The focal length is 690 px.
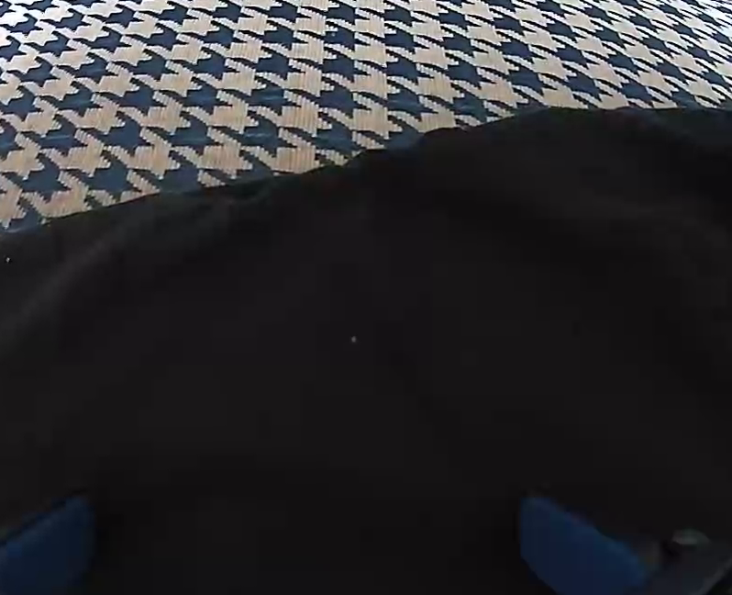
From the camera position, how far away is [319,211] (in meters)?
0.188

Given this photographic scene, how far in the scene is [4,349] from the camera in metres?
0.155

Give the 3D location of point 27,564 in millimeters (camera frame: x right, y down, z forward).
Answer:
(-55, 43, 96)

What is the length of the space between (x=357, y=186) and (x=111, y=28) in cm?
16.4

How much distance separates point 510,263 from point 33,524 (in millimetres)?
130

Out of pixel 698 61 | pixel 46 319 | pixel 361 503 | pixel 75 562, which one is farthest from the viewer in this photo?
pixel 698 61

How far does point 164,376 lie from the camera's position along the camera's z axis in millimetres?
155

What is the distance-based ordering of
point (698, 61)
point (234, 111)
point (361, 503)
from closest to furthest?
point (361, 503) < point (234, 111) < point (698, 61)

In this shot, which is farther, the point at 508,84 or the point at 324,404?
the point at 508,84

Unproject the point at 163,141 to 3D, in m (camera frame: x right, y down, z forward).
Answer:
(-0.070, -0.055, 0.227)

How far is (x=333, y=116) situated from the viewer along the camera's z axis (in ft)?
0.781

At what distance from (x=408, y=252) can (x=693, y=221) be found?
0.281 ft

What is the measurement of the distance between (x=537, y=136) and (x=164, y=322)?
0.389 ft

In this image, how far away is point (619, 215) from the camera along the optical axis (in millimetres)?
182

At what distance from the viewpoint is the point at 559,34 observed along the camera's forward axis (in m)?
0.287

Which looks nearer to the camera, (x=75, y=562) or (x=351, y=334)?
(x=75, y=562)

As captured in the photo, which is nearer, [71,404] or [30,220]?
[71,404]

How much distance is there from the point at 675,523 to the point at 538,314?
6.2 centimetres

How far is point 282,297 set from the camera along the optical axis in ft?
0.559

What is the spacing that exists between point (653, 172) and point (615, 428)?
85 mm

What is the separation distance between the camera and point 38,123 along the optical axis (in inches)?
9.12

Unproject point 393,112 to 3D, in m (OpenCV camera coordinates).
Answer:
(0.011, -0.067, 0.241)

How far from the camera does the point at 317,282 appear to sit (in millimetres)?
174
